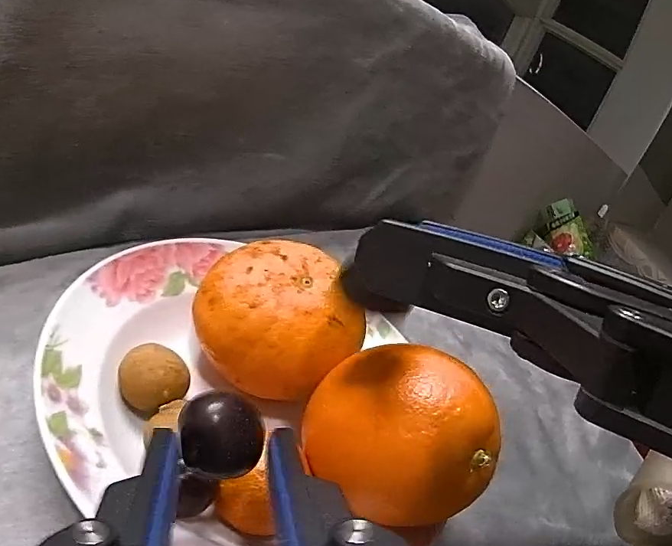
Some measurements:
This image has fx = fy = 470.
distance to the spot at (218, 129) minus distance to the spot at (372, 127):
-8.1cm
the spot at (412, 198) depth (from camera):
42.7cm
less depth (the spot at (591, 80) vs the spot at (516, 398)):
the spot at (516, 398)
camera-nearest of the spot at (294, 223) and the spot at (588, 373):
the spot at (588, 373)
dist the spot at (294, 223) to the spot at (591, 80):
183.0cm
